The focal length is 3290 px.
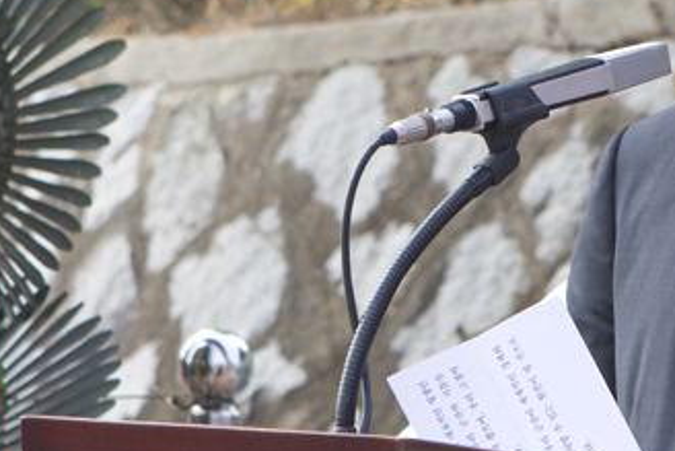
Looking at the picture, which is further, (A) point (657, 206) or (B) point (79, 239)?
(B) point (79, 239)

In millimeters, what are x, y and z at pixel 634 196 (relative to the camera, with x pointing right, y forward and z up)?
(414, 4571, 40)

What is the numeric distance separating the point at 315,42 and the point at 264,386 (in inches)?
61.6

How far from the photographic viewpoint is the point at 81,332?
6.13 meters

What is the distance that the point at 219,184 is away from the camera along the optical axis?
11.1 metres

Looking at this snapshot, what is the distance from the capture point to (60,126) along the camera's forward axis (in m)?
6.02

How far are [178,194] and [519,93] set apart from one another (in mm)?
7791

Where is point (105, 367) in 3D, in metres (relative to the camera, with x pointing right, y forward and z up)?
(-0.43, 6.15, -0.26)

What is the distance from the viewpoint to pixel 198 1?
13419mm

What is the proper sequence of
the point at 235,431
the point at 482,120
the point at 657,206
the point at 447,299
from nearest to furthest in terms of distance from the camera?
1. the point at 235,431
2. the point at 482,120
3. the point at 657,206
4. the point at 447,299

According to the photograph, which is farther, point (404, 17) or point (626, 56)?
point (404, 17)

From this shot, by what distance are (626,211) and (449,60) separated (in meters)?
6.10

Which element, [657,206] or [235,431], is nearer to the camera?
[235,431]

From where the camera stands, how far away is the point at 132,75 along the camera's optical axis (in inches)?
472

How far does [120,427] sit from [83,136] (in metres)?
3.32

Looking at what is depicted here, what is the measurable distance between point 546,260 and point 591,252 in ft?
16.9

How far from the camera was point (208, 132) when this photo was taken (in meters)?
11.3

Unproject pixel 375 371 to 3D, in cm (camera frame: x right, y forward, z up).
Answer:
(11, 980, -43)

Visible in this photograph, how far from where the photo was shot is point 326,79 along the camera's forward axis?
11.0 metres

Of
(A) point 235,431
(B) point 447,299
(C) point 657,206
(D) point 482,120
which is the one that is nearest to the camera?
(A) point 235,431

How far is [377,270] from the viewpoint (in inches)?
400

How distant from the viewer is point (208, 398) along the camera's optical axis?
18.8 ft

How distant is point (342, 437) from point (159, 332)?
8.22 m
